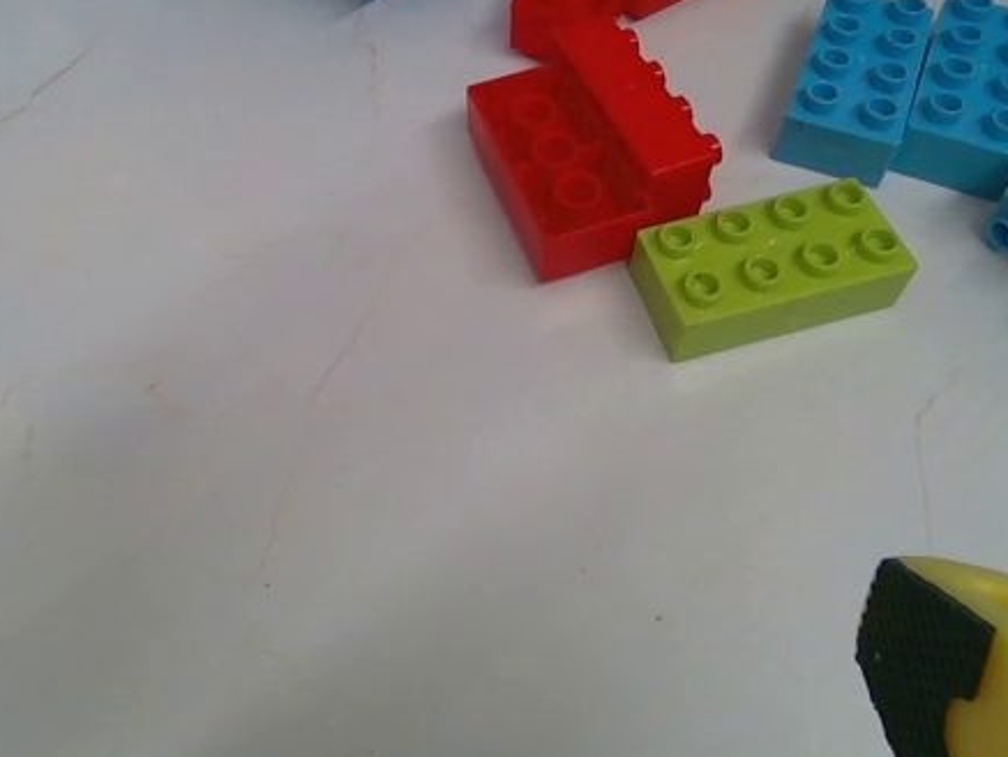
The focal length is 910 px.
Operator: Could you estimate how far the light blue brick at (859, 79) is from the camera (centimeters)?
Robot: 26.7
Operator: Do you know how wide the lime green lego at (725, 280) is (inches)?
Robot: 1.4
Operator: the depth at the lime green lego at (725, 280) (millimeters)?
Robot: 229
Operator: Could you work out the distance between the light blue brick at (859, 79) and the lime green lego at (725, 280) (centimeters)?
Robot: 8.9
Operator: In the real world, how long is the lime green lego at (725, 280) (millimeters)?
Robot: 66
